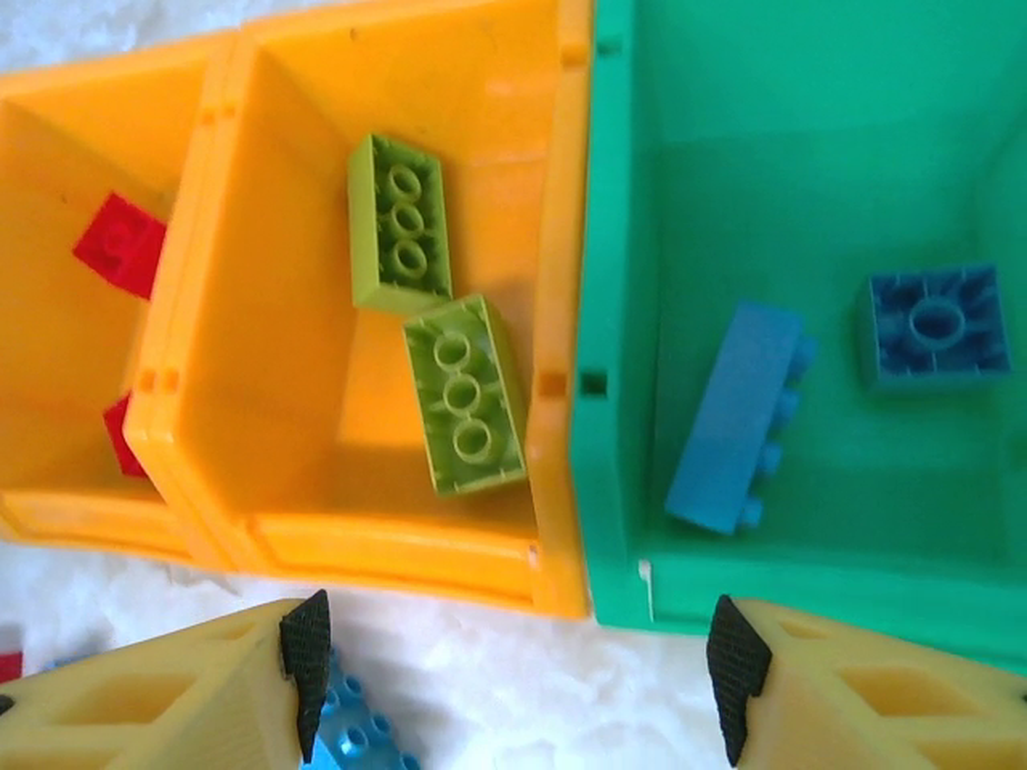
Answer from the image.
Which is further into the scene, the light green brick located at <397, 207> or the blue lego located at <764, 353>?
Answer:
The light green brick
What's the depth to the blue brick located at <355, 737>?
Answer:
20.0 centimeters
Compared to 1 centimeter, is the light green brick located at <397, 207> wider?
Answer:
Yes
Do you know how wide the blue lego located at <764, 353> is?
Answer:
2.1 centimeters
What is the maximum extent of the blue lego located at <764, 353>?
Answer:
6.4 centimeters
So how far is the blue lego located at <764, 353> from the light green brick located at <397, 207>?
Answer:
13.9 centimeters
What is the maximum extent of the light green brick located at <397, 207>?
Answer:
6.7 centimeters
